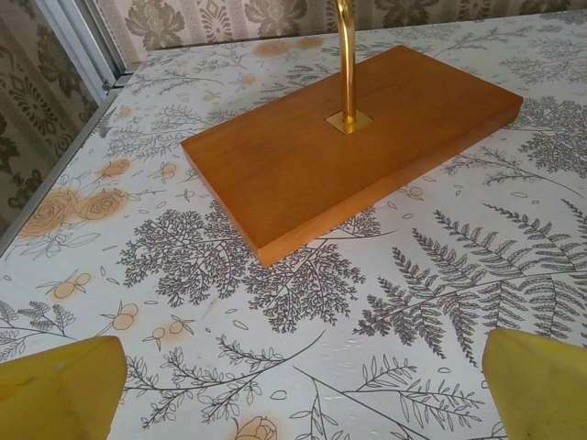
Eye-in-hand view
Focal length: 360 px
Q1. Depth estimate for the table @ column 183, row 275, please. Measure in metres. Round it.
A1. 0.20 metres.

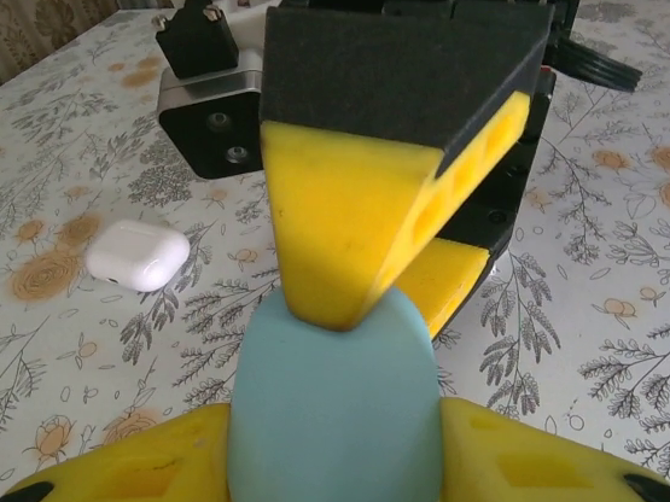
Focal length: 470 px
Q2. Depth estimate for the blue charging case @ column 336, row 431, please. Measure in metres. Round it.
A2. 0.08 metres.

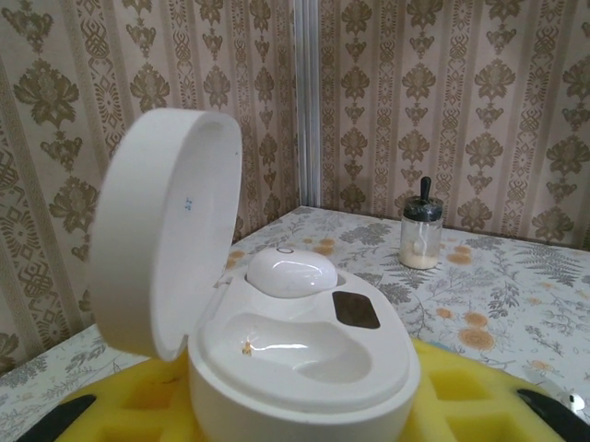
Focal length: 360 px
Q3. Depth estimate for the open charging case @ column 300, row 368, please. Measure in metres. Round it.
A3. 0.06 metres.

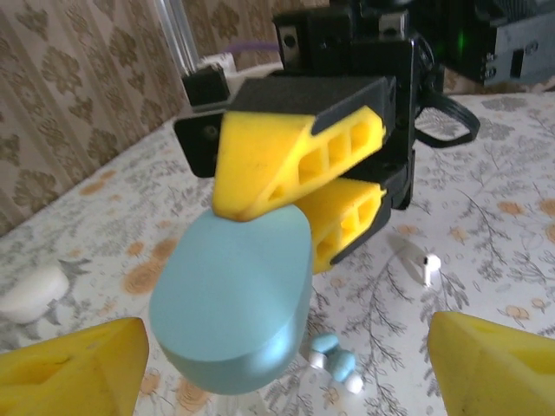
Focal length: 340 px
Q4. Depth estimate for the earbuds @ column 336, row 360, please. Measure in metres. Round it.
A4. 0.23 metres.

